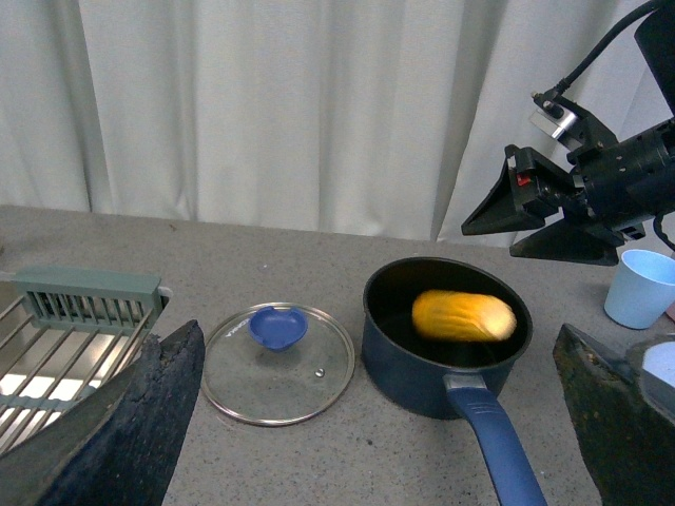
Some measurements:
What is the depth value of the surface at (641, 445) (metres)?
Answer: The camera is 0.073 metres from the surface at (641, 445).
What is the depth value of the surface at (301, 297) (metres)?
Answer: The camera is 0.565 metres from the surface at (301, 297).
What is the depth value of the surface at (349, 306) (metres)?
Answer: The camera is 0.558 metres from the surface at (349, 306).
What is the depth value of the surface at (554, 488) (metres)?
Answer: The camera is 0.364 metres from the surface at (554, 488).
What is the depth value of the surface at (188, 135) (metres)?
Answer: The camera is 0.648 metres from the surface at (188, 135).
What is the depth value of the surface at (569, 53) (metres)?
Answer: The camera is 0.550 metres from the surface at (569, 53).
